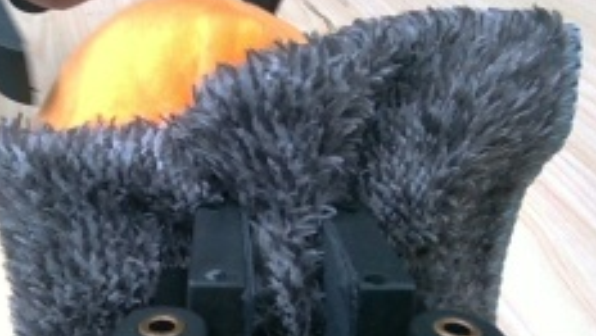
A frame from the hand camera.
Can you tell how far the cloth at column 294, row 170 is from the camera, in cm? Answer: about 9.5 centimetres
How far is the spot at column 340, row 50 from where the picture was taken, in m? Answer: about 0.097 metres
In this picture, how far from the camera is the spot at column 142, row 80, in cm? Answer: about 14.3 centimetres
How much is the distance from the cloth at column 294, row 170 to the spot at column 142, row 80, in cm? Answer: about 6.6 centimetres
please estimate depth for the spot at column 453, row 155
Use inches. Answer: about 4.1 inches
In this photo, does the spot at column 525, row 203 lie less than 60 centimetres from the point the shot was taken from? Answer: yep
